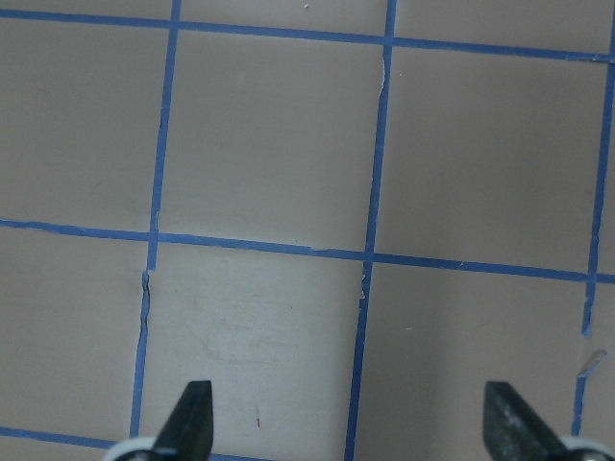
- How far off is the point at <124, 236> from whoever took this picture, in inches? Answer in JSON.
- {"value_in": 19.8}
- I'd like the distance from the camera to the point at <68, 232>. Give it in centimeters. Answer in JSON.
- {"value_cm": 50.4}
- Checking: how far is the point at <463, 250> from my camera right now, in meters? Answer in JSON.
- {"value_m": 0.488}
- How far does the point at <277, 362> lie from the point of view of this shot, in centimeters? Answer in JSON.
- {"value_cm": 49.5}
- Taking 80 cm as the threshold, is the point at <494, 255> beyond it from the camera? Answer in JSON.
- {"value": false}
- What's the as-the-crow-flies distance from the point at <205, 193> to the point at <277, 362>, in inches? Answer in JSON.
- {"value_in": 8.1}
